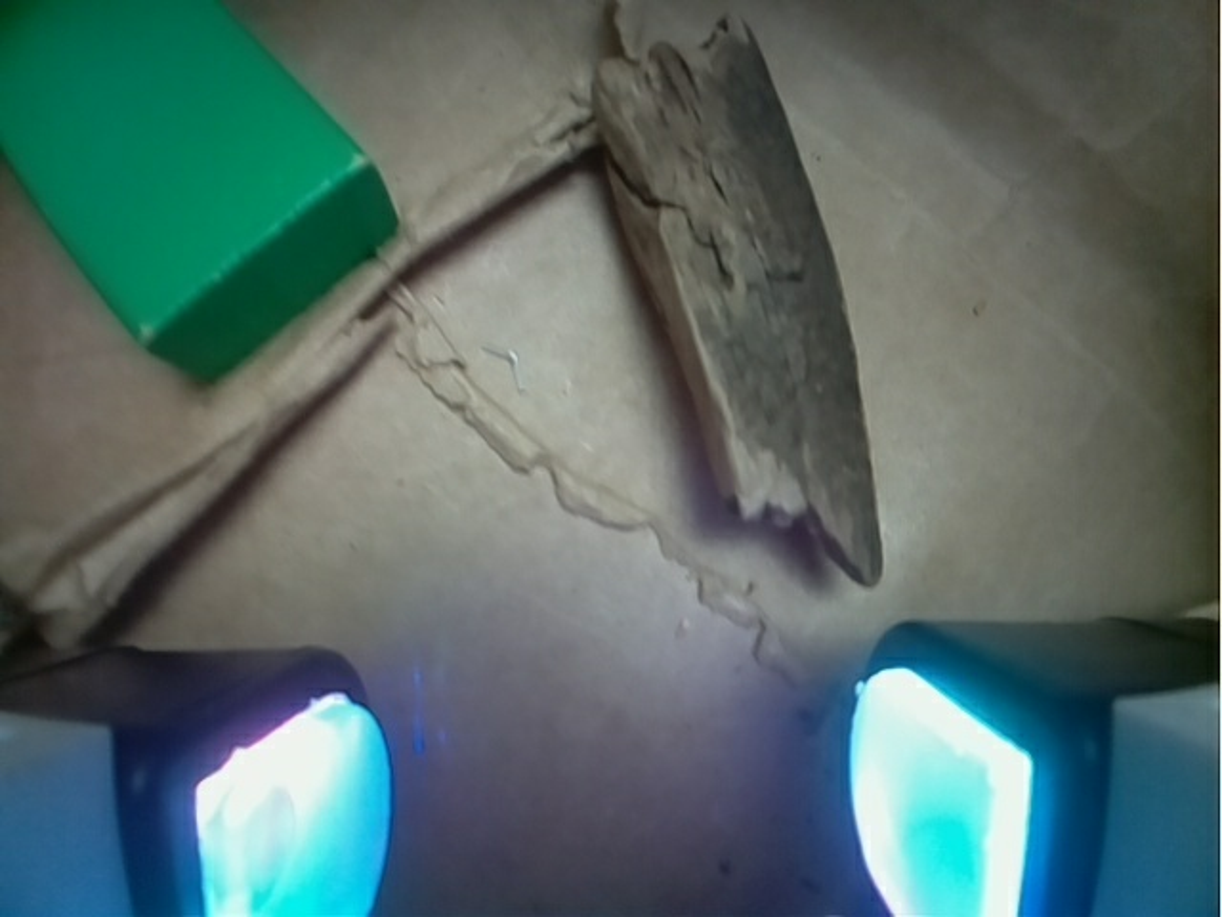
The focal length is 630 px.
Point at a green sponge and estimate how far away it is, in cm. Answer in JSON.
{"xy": [184, 172], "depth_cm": 6.1}
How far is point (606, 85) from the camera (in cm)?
7.2
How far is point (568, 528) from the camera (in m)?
0.080
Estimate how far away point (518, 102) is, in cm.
8.2
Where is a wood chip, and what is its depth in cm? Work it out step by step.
Pixel: (757, 289)
Endpoints: (671, 336), (838, 281)
Span in pixels = sqrt((838 - 671)^2 + (336 - 281)^2) = 176 px
Actual span ≈ 2.1 cm
Depth = focal length * actual span / span in pixels = 630 * 2.1 / 176 = 7.5 cm
